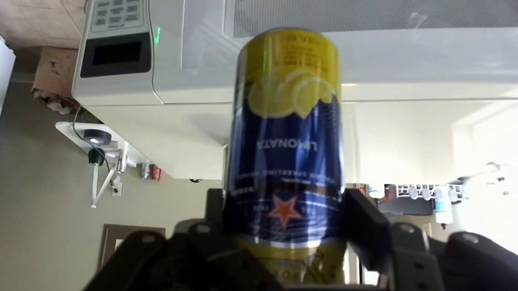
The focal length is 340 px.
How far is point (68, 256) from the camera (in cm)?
243.5
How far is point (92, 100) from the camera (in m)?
0.379
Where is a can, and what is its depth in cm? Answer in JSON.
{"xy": [287, 132], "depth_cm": 14.3}
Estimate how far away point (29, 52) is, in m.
2.774
